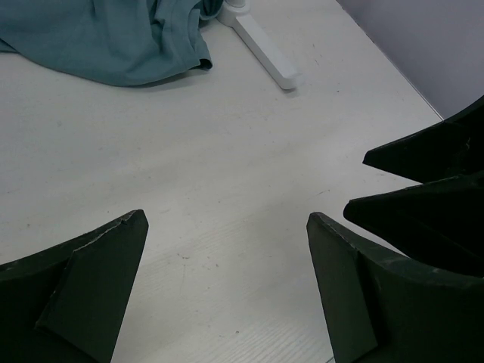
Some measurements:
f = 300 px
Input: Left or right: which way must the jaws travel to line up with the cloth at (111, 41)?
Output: left
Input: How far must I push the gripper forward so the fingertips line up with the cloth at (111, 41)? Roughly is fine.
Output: 28 centimetres
